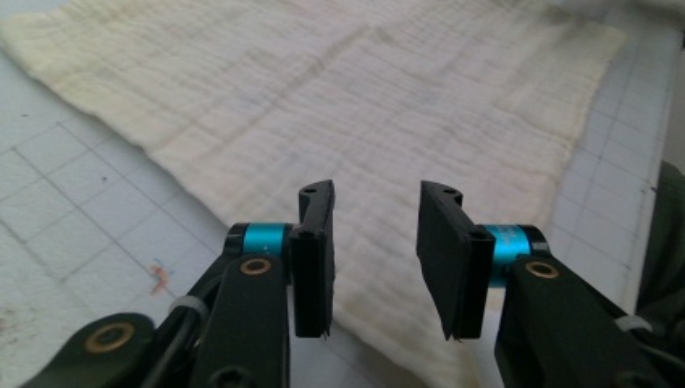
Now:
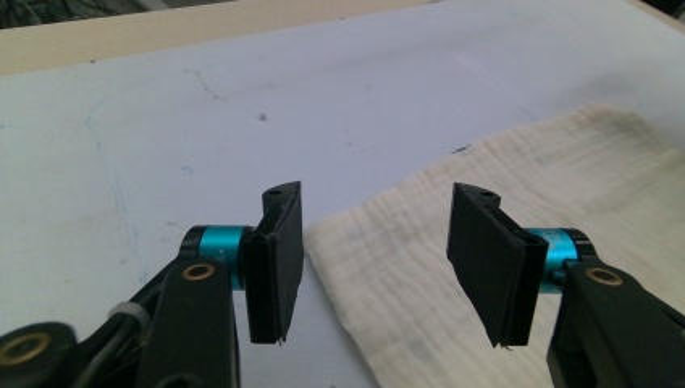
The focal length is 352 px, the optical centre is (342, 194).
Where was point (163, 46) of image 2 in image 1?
out of view
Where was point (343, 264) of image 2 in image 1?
[63, 56]
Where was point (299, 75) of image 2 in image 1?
out of view
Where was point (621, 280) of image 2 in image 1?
on the gripper
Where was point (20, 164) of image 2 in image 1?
out of view
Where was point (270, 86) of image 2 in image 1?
out of view
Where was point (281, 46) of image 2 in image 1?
out of view
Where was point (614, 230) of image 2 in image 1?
[328, 0]
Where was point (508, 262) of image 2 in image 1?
on the gripper
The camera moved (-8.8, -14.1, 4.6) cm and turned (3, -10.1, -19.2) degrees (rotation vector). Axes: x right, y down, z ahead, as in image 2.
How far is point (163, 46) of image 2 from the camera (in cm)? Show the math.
In image 1: out of view, so can't triangulate
Estimated depth: about 25.7 cm
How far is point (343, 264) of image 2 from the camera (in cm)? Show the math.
In image 1: (63, 56)
Lens distortion: small
With the camera's turn undone = (63, 56) rotated by (-3, 10.1, 19.2) degrees = (205, 25)
Parallax in y = 25 - 264 = -239 px
Pixels from centre = 25 - 194 = -169 px
Depth = (focal length * move down - pixels from centre * move ahead) / parallax = (352 * (-14.1) - (-169) * 4.6) / (-239) = (-4963.2 - (-777.4)) / (-239) = -4185.8 / (-239) = 17.5 cm
